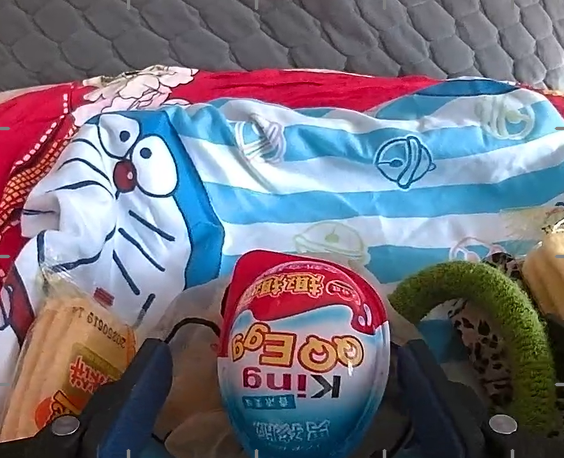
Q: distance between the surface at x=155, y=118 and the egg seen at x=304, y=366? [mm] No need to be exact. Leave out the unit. 168
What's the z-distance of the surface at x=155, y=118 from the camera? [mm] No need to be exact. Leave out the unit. 208
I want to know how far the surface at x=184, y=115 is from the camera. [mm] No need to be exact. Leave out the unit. 211
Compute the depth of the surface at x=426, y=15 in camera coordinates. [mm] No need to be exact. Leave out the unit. 388
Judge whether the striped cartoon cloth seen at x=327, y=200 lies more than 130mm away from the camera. yes
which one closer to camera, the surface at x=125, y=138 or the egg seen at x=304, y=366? egg seen at x=304, y=366
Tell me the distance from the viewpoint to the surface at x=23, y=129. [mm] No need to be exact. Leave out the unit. 261
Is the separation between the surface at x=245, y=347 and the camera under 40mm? no
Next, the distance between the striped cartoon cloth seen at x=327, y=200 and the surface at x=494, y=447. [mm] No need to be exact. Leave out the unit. 168
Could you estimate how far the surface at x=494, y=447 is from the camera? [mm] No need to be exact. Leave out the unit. 65
